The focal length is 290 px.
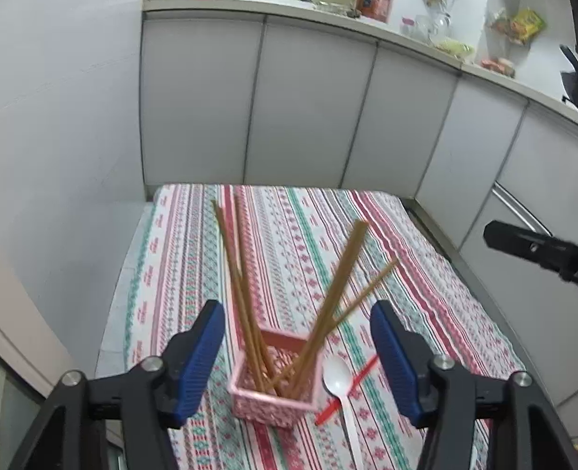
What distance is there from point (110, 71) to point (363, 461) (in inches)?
34.67

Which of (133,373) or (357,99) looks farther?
(357,99)

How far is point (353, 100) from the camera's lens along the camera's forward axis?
95.2 cm

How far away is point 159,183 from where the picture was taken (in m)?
1.00

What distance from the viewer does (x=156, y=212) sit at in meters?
0.53

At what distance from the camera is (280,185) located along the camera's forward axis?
3.678ft

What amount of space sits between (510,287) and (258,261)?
827 millimetres

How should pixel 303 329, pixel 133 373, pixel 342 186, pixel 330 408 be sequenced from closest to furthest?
pixel 133 373, pixel 330 408, pixel 303 329, pixel 342 186

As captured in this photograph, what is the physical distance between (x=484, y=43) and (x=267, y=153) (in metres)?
1.29

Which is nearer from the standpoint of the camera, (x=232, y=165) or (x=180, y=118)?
(x=180, y=118)

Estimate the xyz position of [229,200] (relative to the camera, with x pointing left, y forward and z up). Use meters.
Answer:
(0.125, 0.597, 0.071)

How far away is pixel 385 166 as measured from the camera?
116.1 cm

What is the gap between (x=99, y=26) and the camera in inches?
15.44

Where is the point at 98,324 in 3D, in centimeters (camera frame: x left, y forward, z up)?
(46.8, 57.6, -21.7)

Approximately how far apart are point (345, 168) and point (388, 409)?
970 millimetres

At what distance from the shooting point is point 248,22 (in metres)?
0.71

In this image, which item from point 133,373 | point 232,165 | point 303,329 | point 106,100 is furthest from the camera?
point 232,165

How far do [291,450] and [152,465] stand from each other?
276 millimetres

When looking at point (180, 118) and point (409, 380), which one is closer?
point (409, 380)

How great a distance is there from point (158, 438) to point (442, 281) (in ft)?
1.83

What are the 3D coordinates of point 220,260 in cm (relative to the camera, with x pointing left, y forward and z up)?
(11.1, 46.4, -4.1)

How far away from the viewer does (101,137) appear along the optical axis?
1.846 feet

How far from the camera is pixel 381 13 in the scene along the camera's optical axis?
46.23 inches
